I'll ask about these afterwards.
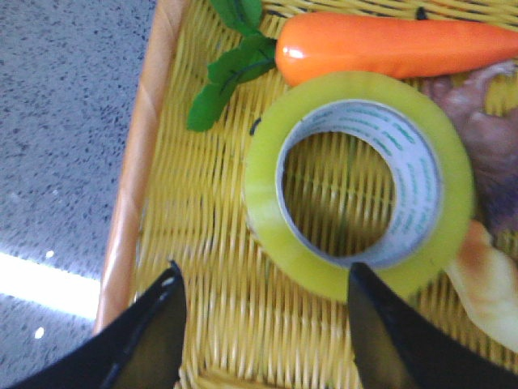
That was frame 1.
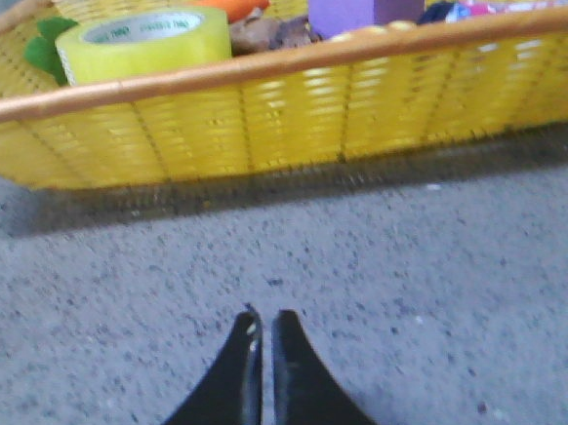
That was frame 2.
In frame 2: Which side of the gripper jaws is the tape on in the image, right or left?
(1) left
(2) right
1
